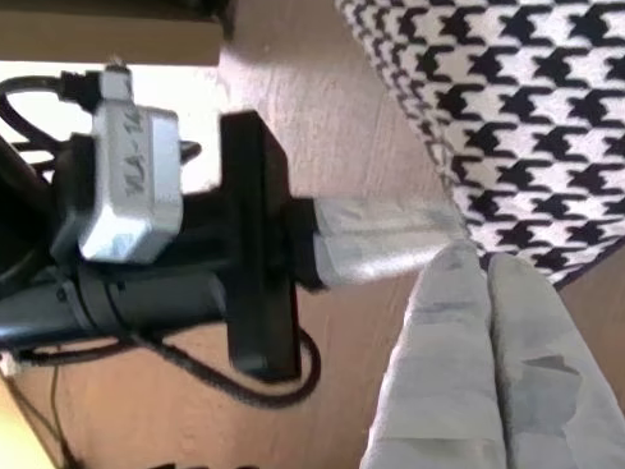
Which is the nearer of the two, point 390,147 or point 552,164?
point 552,164

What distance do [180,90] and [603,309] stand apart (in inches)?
22.88

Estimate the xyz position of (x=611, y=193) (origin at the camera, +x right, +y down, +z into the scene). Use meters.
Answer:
(0.120, -0.016, 0.322)

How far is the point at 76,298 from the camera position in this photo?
1.138 ft

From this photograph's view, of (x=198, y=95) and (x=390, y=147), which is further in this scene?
(x=198, y=95)

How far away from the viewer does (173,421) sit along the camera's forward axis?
111.2cm

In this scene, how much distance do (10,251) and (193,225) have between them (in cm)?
7.1

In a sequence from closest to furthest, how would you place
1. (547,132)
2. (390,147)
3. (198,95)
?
(547,132) < (390,147) < (198,95)

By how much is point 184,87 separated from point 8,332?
0.610 m

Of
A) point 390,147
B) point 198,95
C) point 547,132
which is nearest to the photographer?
point 547,132

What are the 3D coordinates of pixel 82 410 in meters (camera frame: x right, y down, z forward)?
(-0.378, 0.296, 1.405)

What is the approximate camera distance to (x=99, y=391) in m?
1.338

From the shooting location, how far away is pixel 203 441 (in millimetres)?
1036

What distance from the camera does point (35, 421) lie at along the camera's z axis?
162.9cm

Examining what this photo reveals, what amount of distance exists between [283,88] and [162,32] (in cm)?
13.6

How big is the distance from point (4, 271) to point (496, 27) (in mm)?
214

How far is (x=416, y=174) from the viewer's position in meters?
0.648

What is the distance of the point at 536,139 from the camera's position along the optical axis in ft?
1.060

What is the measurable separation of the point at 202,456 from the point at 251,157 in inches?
30.39

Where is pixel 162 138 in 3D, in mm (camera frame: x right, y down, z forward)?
(-47, -30, 279)

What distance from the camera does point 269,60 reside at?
2.601 ft

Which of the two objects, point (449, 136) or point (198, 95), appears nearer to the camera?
point (449, 136)

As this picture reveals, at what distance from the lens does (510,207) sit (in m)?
0.340
